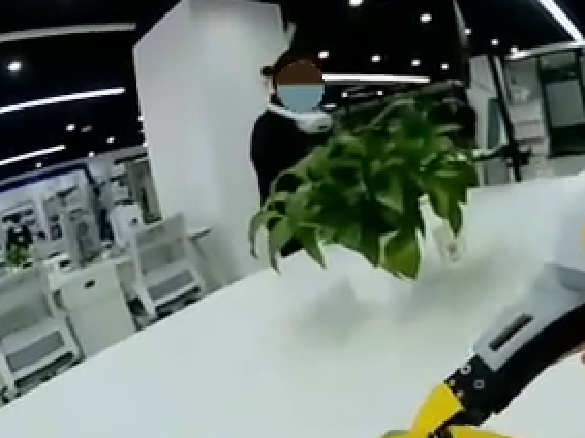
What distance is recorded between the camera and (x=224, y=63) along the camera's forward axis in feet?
10.83

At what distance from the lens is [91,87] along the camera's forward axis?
15.283 ft

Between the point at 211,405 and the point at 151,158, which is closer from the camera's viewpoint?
the point at 211,405

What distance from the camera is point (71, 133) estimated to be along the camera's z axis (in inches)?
211.97

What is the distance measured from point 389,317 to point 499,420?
340mm

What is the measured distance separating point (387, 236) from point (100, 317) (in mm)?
2262

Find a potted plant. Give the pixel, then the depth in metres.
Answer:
(364, 197), 0.672 metres

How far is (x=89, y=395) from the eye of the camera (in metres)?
0.69

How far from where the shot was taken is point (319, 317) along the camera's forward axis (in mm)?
782

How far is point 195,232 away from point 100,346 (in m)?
1.03

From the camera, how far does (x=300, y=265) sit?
1218 mm

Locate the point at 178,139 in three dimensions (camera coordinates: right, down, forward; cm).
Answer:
(-93.9, -62.0, 340.0)

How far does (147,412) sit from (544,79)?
218.55 inches

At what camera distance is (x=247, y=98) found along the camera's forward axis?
3426mm

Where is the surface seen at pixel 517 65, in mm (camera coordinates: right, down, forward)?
(2655, -1963, 4620)

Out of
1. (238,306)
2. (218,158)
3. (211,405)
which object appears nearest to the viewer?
(211,405)

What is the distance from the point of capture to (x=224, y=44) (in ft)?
10.87

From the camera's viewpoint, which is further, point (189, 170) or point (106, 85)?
point (106, 85)
